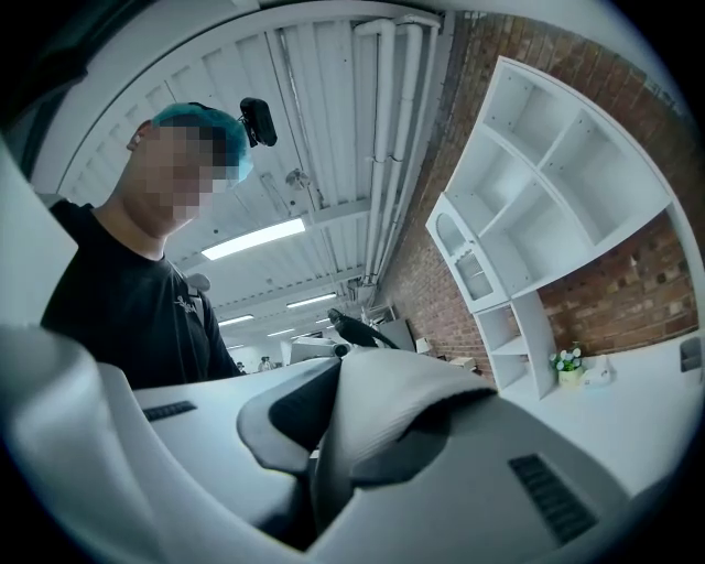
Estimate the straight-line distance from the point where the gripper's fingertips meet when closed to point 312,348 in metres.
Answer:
0.139

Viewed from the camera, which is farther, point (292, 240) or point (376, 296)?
point (376, 296)

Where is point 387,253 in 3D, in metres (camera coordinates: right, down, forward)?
(0.610, -0.412, 2.707)

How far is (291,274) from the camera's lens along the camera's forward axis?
3.324 m

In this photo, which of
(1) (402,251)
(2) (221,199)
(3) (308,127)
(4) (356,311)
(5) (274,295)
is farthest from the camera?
(4) (356,311)

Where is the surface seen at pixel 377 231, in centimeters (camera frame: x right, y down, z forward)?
(35.3, -61.6, 212.7)

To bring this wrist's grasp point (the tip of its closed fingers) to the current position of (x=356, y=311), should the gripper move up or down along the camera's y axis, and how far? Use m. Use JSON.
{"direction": "down", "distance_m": 0.747}

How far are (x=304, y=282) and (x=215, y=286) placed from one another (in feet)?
6.290

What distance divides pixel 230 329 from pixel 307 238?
3.530 meters

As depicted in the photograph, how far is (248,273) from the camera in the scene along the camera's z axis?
9.353ft

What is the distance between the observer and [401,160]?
118.2cm

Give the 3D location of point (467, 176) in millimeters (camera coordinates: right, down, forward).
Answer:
(622, -541, 696)

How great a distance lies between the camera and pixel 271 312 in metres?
3.882

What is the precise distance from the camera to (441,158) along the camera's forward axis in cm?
104.9

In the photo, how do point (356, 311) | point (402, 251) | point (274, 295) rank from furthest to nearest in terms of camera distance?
point (356, 311) > point (274, 295) > point (402, 251)

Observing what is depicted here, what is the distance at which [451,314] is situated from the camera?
1.532 metres

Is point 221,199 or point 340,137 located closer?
point 340,137

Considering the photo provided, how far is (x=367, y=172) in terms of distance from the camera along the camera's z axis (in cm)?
168.4

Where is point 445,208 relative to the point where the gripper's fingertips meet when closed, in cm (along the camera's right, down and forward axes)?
(54.0, -44.6, 71.5)

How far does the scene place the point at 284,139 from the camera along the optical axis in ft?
3.746

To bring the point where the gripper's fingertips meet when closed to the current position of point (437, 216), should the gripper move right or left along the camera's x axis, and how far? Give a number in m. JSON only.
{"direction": "right", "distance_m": 0.541}

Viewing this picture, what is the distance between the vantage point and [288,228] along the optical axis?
1582 mm

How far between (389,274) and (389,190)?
2040 millimetres

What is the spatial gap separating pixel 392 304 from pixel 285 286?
2.457 metres

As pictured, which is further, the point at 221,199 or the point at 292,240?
the point at 292,240

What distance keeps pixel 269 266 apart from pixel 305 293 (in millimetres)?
1175

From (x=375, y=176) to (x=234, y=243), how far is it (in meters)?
1.520
